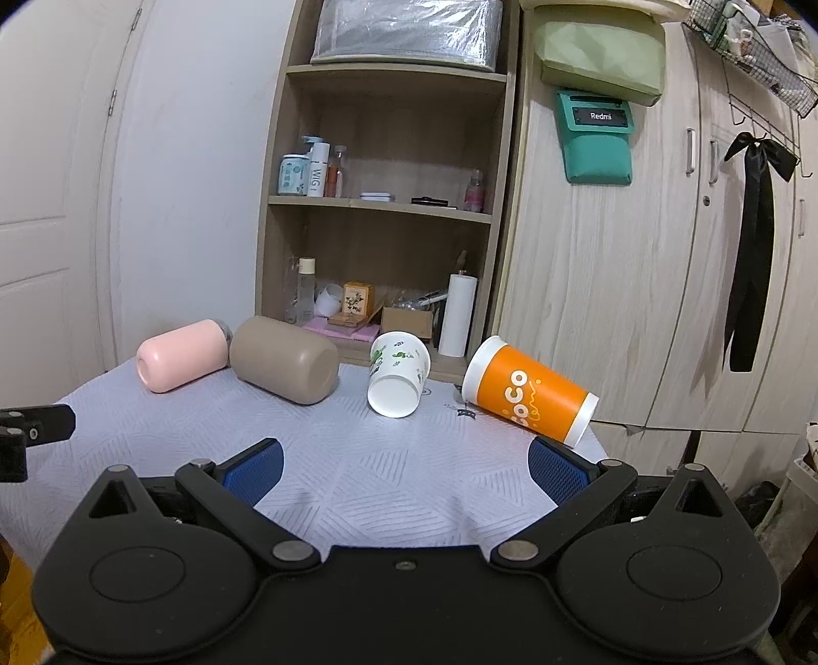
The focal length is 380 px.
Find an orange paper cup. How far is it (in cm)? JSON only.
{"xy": [527, 393], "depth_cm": 37.2}
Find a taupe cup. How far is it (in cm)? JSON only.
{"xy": [287, 358], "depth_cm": 36.4}
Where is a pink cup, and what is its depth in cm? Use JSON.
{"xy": [182, 353], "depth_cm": 36.1}
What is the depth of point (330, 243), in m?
1.002
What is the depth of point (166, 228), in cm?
110.9
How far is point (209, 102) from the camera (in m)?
0.952
